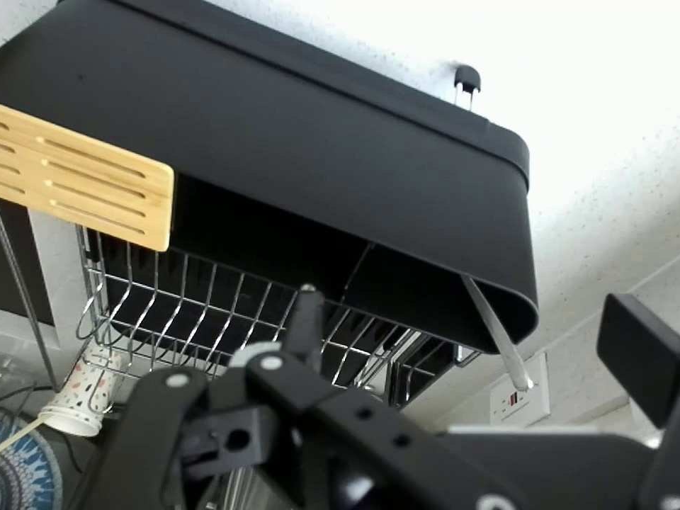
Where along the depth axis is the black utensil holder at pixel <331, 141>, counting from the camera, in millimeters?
273 mm
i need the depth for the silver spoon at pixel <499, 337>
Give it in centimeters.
27.9 cm
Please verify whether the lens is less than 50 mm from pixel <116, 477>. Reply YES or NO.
NO
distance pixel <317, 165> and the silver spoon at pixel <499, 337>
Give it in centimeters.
13.4 cm
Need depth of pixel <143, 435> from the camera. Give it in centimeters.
9.4 cm
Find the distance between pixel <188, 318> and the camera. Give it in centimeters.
52.9 cm
